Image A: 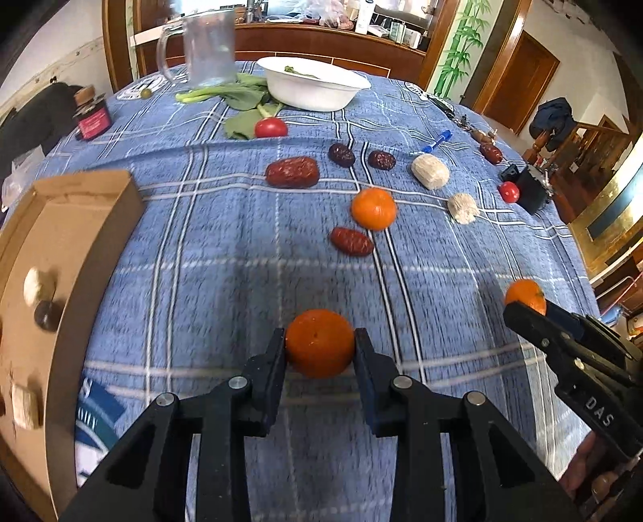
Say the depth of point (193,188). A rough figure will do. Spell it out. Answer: One hundred eighty-one millimetres.
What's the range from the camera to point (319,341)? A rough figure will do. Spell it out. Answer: One hundred one millimetres.
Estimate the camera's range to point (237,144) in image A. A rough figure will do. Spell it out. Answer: Two hundred five millimetres.
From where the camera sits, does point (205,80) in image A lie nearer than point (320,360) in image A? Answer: No.
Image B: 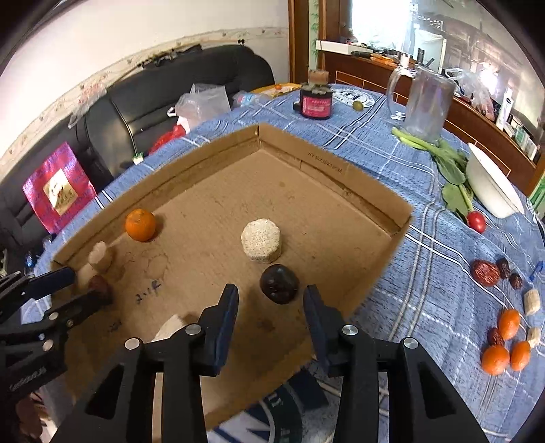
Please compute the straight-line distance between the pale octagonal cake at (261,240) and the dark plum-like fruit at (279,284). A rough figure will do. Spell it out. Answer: Thirty-four millimetres.
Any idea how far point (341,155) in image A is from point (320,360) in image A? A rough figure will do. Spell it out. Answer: One hundred eighty-five millimetres.
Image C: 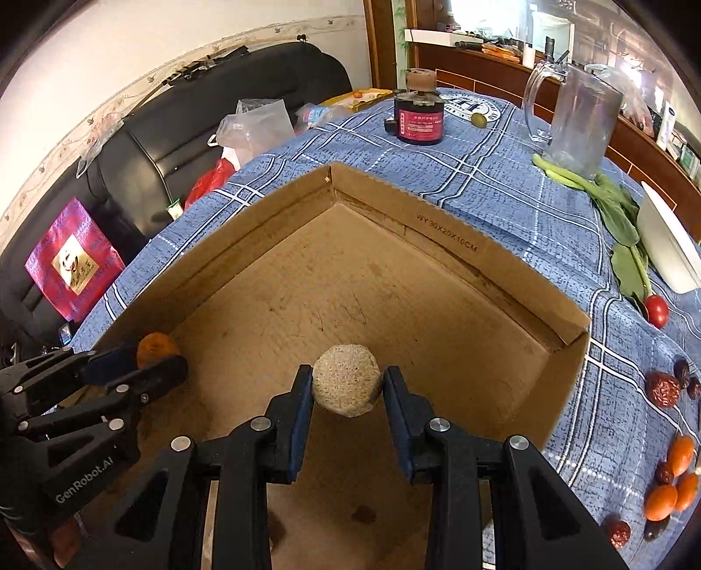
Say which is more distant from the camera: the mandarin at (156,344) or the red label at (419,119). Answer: The red label.
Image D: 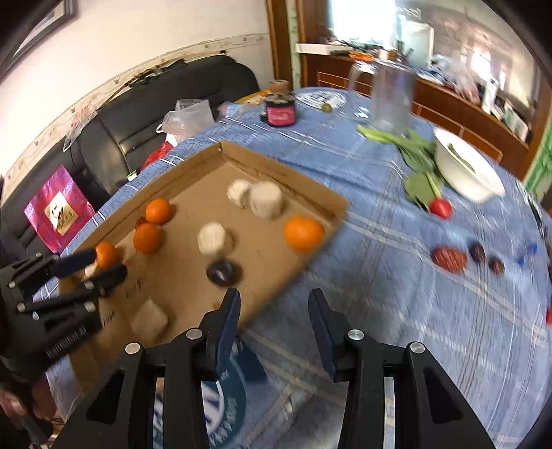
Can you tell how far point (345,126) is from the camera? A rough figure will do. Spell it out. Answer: Three hundred forty-eight millimetres.
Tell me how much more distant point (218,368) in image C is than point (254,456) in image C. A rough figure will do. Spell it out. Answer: Eighty-five millimetres.
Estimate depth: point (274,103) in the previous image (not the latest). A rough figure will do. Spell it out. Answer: Five hundred seventy-six millimetres.
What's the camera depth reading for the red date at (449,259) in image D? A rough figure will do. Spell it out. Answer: One hundred fifty-seven millimetres.
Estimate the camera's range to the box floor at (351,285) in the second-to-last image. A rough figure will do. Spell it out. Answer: One hundred sixty-six millimetres.
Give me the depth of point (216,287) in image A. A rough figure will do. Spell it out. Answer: One hundred forty-two millimetres.
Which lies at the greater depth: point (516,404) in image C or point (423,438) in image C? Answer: Point (516,404) in image C.
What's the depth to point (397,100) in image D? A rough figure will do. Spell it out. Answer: Two hundred fifty-two millimetres.
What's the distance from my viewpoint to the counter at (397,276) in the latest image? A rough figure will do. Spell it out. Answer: One hundred seventy-two millimetres.
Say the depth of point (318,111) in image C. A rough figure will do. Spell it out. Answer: Seven hundred twenty-one millimetres.
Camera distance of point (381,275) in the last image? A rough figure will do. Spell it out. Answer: One hundred seventy-five millimetres.
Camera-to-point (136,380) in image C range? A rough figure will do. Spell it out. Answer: One hundred two millimetres.
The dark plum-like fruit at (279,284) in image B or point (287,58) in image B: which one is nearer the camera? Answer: The dark plum-like fruit at (279,284) in image B.
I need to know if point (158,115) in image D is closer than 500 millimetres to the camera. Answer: No.
